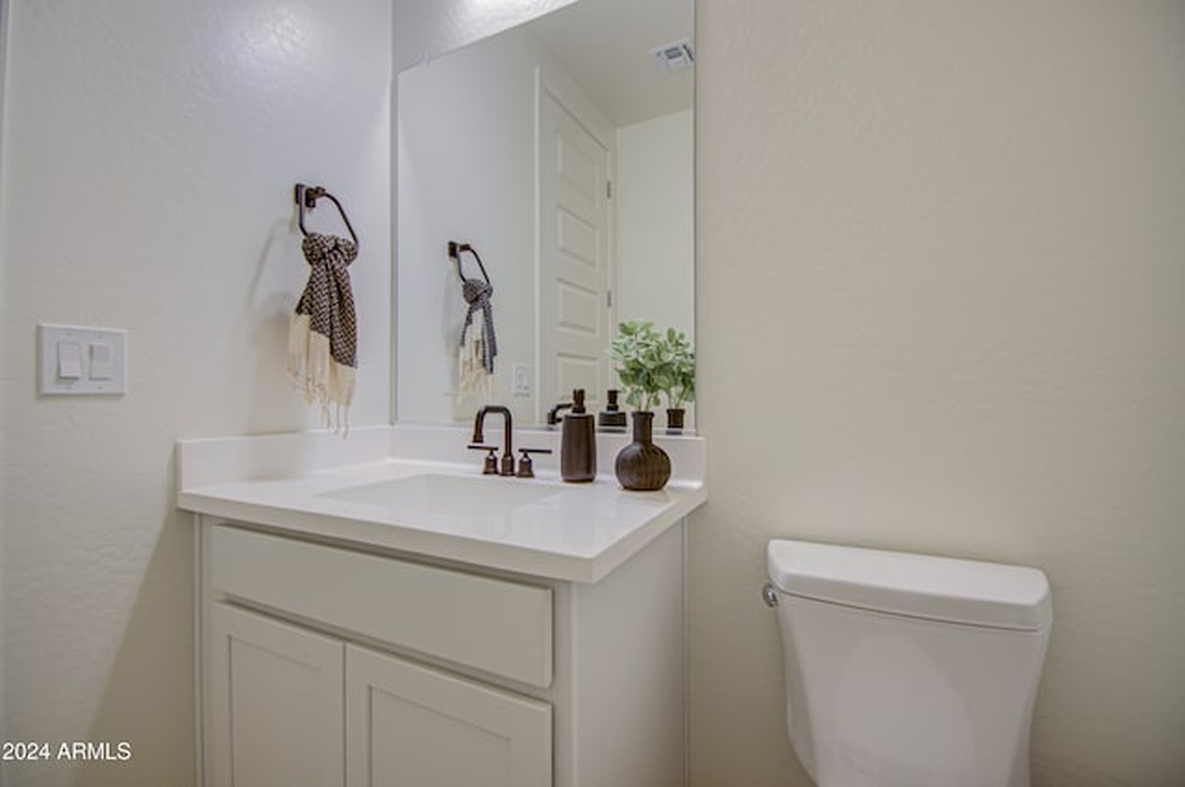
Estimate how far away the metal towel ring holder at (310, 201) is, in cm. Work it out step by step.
Endpoints: (294, 185), (358, 247)
Real span ≈ 22.4 cm
Apparent span = √((358 - 294)² + (247 - 185)²) = 89 px
Focal length ≈ 530 px
Distance from the camera = focal length × real span / apparent span = 530 × 22.4 / 89 = 133.4 cm
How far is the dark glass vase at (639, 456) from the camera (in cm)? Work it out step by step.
Endpoints: (643, 410), (643, 492)
Real span ≈ 16.6 cm
Apparent span = 492 - 410 = 82 px
Distance from the camera = focal length × real span / apparent span = 530 × 16.6 / 82 = 107.3 cm
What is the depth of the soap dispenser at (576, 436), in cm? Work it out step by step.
Endpoints: (578, 388), (578, 483)
Real span ≈ 21.3 cm
Apparent span = 483 - 388 = 95 px
Distance from the camera = focal length × real span / apparent span = 530 × 21.3 / 95 = 118.8 cm
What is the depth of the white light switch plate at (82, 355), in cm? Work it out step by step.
Endpoints: (37, 359), (127, 359)
Real span ≈ 16.3 cm
Apparent span = 127 - 37 = 90 px
Distance from the camera = focal length × real span / apparent span = 530 × 16.3 / 90 = 96.0 cm
